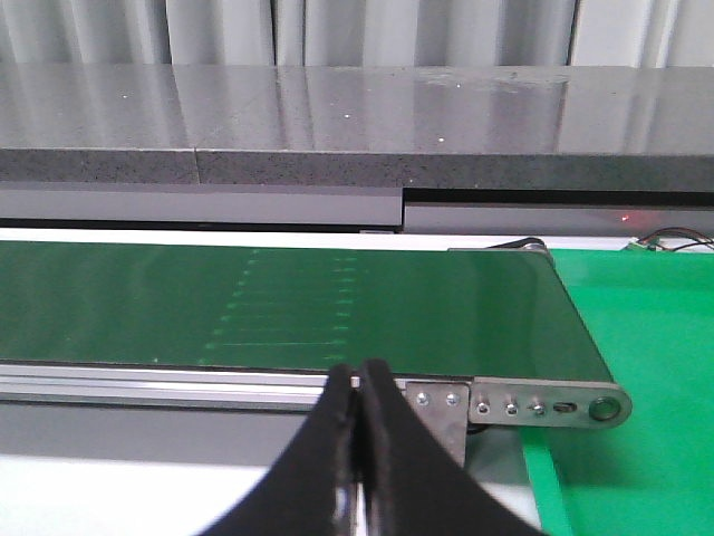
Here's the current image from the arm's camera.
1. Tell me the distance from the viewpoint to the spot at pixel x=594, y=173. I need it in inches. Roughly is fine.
Roughly 22 in.
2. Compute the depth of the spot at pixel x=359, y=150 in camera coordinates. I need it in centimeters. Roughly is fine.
Its depth is about 58 cm.
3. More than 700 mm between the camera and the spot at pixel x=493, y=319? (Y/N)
N
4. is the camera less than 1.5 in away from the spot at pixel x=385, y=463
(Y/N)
N
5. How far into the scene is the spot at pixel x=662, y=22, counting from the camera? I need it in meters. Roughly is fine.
The camera is 1.03 m from the spot at pixel x=662, y=22.
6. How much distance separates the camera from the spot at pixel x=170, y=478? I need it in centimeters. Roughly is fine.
32 cm, roughly.
